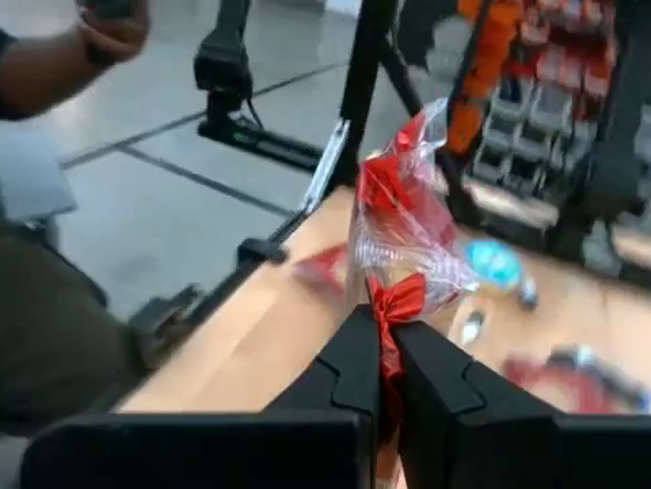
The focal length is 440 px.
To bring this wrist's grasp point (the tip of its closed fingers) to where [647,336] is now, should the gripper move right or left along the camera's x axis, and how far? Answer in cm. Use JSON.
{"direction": "right", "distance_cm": 39.6}

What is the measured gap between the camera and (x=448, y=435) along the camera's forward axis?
0.060 meters

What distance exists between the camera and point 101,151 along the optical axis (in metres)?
2.362

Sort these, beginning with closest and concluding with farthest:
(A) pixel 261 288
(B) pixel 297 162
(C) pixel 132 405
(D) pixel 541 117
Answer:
(C) pixel 132 405 → (A) pixel 261 288 → (B) pixel 297 162 → (D) pixel 541 117

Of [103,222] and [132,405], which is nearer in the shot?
[132,405]

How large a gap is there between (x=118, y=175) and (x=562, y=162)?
2.159 metres

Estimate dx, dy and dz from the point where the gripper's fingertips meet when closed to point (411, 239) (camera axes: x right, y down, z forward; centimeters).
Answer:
(0.9, -2.0, 0.6)

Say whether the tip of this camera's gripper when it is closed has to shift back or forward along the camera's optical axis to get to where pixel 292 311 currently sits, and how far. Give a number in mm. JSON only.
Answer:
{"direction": "forward", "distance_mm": 368}

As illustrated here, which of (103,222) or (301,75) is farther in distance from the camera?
(301,75)

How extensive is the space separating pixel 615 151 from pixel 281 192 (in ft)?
6.128

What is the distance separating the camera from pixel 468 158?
95.03 inches

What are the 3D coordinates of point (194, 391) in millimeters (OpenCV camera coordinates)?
(-113, 127, 379)

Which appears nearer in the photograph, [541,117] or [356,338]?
[356,338]

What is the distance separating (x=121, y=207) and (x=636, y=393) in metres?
1.998

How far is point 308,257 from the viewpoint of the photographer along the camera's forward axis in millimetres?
558

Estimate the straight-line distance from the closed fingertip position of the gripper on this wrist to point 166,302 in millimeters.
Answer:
319

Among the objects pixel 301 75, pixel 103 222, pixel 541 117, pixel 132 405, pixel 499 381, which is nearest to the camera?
pixel 499 381

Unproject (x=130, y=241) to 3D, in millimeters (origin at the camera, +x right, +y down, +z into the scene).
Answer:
(-790, -13, 1796)

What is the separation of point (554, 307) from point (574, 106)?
179.3cm

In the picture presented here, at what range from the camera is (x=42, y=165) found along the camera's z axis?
2.478 feet

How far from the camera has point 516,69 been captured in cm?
211.0

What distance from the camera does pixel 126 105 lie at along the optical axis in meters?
2.910

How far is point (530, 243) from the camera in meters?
0.649

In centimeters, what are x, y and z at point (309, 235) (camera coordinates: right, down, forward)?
(-2.1, -1.2, 59.5)

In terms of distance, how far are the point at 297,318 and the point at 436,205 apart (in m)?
0.363

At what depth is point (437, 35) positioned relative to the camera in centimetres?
247.8

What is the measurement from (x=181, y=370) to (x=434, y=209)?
1.113 ft
